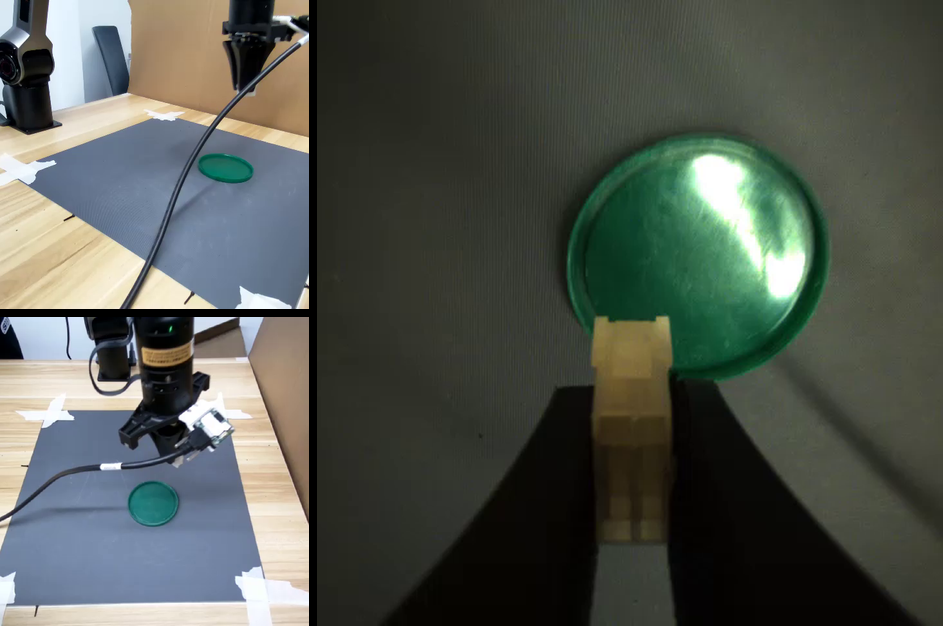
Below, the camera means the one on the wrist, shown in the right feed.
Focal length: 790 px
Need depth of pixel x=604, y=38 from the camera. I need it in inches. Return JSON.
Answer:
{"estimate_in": 10.6}
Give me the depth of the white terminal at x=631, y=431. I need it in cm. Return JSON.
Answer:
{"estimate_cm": 10.0}
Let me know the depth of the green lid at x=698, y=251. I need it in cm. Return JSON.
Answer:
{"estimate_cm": 30.0}
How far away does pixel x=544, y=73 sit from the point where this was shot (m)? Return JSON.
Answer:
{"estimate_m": 0.273}
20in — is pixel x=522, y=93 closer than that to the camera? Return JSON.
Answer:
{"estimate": true}
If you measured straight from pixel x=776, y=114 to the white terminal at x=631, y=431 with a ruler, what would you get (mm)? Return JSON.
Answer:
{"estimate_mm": 208}
